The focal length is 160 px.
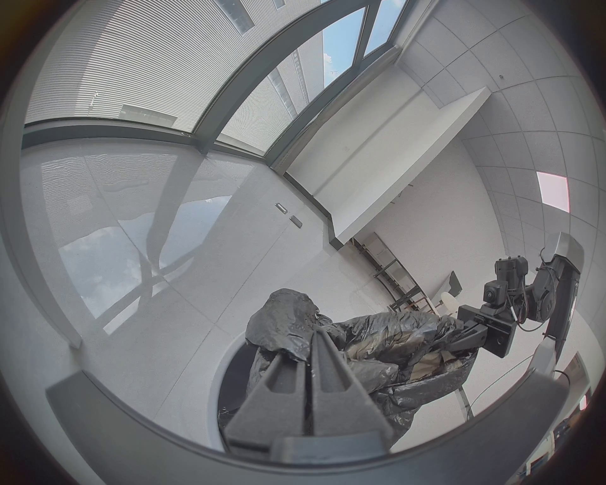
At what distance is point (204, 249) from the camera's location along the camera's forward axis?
0.48 metres

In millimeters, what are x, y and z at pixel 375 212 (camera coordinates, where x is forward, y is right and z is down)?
(1523, 727, -309)

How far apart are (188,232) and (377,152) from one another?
2.77m

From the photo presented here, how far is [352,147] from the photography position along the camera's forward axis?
232.1 cm

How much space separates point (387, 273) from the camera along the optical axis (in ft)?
9.30

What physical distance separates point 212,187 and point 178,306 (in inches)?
25.73

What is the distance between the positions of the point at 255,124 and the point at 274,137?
64.2 centimetres

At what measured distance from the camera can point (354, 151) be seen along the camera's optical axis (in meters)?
2.33

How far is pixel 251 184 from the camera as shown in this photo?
1.22m

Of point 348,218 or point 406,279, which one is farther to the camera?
point 406,279

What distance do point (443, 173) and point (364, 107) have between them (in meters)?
1.78

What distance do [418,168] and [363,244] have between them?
164.1cm

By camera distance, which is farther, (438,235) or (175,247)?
(438,235)

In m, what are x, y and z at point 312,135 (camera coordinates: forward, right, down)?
(2.145, 0.156, -1.588)

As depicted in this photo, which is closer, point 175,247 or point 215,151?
point 175,247

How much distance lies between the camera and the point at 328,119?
2024 millimetres

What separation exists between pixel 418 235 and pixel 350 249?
59.14 inches

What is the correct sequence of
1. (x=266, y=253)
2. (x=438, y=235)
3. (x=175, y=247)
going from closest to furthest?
(x=175, y=247) → (x=266, y=253) → (x=438, y=235)

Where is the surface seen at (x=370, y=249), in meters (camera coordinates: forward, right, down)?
(2.673, 1.168, 0.104)

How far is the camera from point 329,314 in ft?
2.50

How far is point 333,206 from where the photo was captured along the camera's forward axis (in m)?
2.71

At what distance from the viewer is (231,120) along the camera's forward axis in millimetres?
1097

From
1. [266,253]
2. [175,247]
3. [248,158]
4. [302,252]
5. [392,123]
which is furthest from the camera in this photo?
[392,123]
